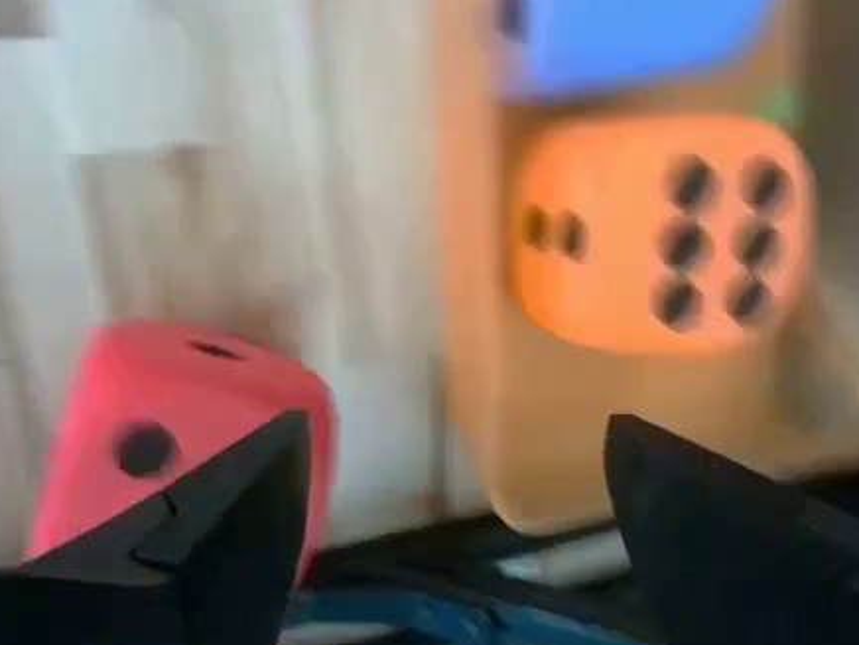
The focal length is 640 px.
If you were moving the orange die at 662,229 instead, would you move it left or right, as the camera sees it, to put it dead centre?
left
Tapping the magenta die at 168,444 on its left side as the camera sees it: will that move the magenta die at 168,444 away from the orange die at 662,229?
no
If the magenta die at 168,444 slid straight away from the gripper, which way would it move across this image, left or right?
left
